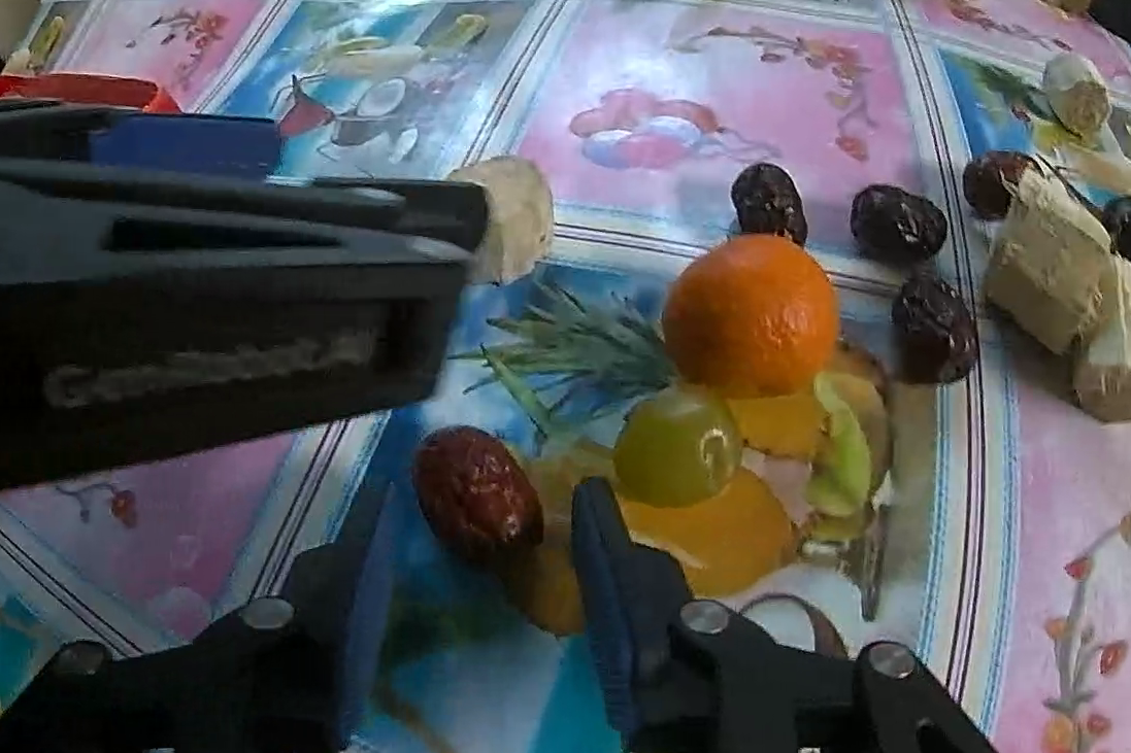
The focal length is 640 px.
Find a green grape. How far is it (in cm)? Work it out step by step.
Pixel: (680, 439)
Edges: (677, 385), (677, 506)
Apparent span = 506 - 385 = 121 px
Physical span ≈ 2.1 cm
Depth = focal length · physical span / apparent span = 640 · 2.1 / 121 = 11.1 cm
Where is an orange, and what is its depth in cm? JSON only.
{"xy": [749, 322], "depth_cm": 10.3}
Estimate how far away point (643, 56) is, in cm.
19.3
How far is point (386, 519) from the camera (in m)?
0.10
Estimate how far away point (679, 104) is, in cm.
17.6
